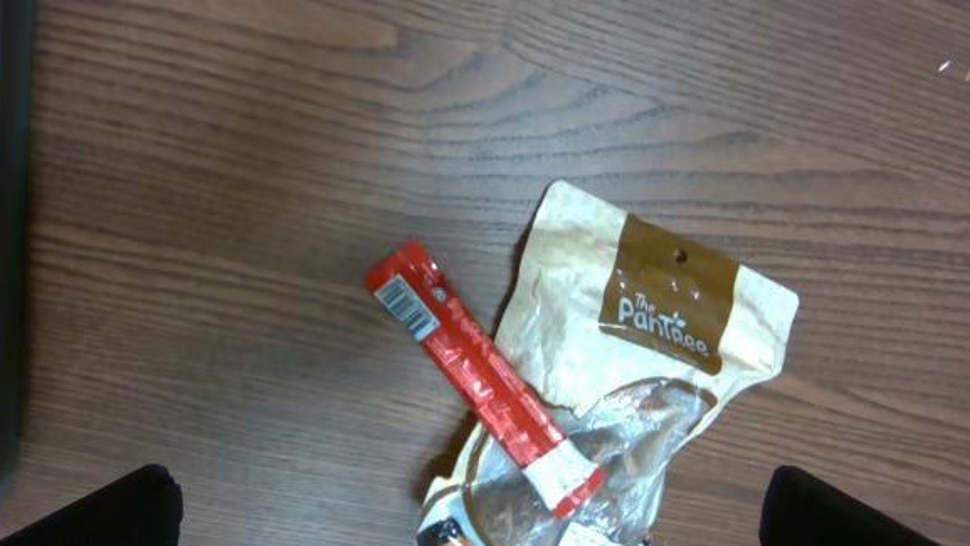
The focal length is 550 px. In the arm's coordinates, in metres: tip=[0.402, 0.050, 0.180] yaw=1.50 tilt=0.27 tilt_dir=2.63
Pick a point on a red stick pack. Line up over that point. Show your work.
Red stick pack: pixel (405, 283)
Where the gripper would land: (420, 298)
Offset right in the image ≈ -0.006 m
Offset up in the image ≈ 0.007 m
Image right, in the arm's axes = (cos(yaw), sin(yaw)) = (cos(1.50), sin(1.50)) = (0.071, 0.997)
Image up, in the arm's axes = (-sin(yaw), cos(yaw)) = (-0.997, 0.071)
Move = offset right × image right + offset up × image up = -0.006 × (0.071, 0.997) + 0.007 × (-0.997, 0.071) = (-0.007, -0.005) m
Goal = tip + move = (0.402, 0.050) + (-0.007, -0.005) = (0.395, 0.045) m
Distance to move = √((-0.007)² + (-0.005)²) = 0.009 m
Lined up to begin with (within 0.02 m)? 0.009 < 0.02, so yes
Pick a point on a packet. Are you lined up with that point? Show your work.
Packet: pixel (646, 326)
Where the gripper would land: (420, 298)
Offset right in the image ≈ 0.108 m
Offset up in the image ≈ -0.012 m
Image right, in the arm's axes = (cos(yaw), sin(yaw)) = (cos(1.50), sin(1.50)) = (0.071, 0.997)
Image up, in the arm's axes = (-sin(yaw), cos(yaw)) = (-0.997, 0.071)
Move = offset right × image right + offset up × image up = 0.108 × (0.071, 0.997) + (-0.012) × (-0.997, 0.071) = (0.020, 0.107) m
Goal = tip + move = (0.402, 0.050) + (0.020, 0.107) = (0.422, 0.157) m
Distance to move = √(0.020² + 0.107²) = 0.109 m
Lined up (within 0.02 m)? 0.109 ≥ 0.02, so no
